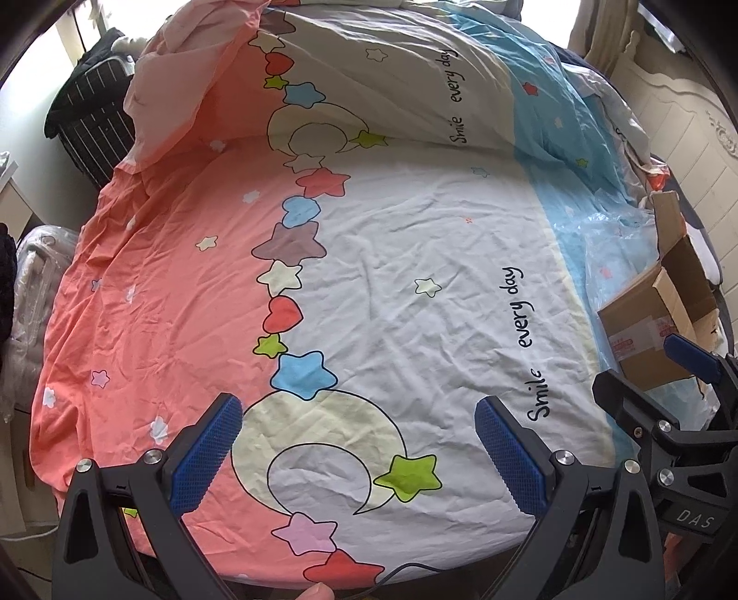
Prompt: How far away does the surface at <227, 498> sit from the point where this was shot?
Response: 24.3 centimetres

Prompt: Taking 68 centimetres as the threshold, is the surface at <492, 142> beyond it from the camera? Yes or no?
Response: no

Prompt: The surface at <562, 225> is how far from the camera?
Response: 40.2 centimetres

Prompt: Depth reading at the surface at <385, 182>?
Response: 41.5 centimetres

